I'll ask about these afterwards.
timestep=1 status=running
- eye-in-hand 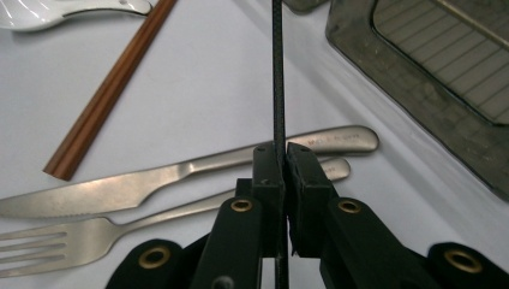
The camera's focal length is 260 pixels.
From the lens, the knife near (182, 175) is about 15 cm away.
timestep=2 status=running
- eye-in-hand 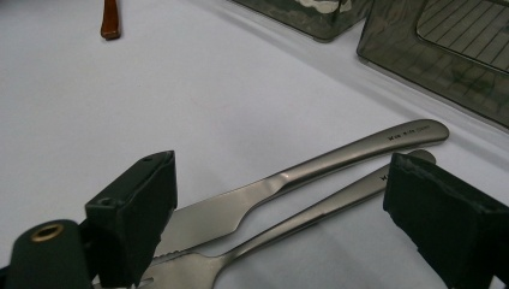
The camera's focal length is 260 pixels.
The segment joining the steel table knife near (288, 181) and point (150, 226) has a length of 8 cm.
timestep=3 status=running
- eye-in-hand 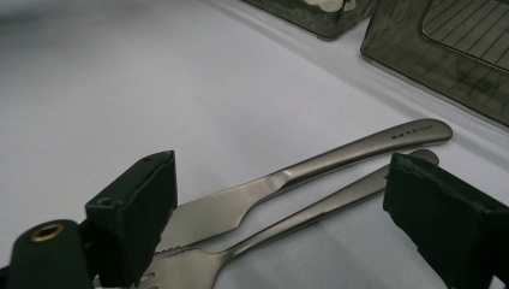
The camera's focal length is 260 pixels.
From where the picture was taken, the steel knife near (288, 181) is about 14 cm away.
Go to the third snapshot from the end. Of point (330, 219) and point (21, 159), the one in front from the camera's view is point (330, 219).
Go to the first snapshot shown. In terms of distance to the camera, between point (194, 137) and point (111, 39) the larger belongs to point (111, 39).
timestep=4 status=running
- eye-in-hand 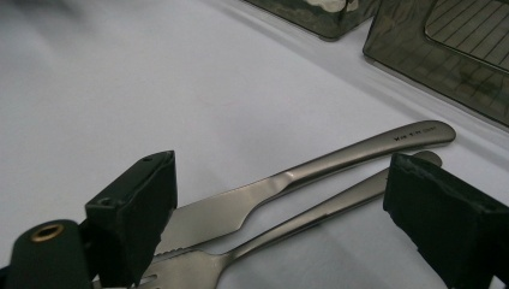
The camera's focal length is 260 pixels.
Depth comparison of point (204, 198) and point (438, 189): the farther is point (204, 198).
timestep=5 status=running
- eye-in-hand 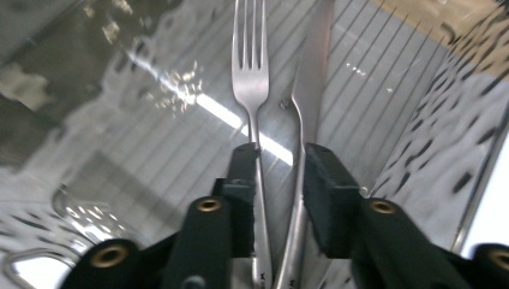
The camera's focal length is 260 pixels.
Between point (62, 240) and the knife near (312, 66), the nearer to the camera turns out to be point (62, 240).
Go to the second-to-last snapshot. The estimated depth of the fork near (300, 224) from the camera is 12 cm.
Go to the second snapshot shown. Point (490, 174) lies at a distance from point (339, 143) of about 8 cm.
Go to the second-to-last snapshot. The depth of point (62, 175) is 15 cm.
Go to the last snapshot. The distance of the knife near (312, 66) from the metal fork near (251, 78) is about 4 cm.
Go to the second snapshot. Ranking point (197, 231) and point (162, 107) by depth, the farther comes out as point (162, 107).
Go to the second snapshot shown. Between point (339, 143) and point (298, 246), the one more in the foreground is point (298, 246).
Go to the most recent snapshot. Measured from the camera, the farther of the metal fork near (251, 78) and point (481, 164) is the metal fork near (251, 78).
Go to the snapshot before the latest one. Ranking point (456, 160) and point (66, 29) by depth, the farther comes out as point (66, 29).
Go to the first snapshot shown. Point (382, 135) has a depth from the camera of 15 cm.
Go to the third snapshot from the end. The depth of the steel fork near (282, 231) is 12 cm.
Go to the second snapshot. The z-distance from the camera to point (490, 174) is 14 cm.
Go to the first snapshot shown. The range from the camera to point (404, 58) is 13 cm.
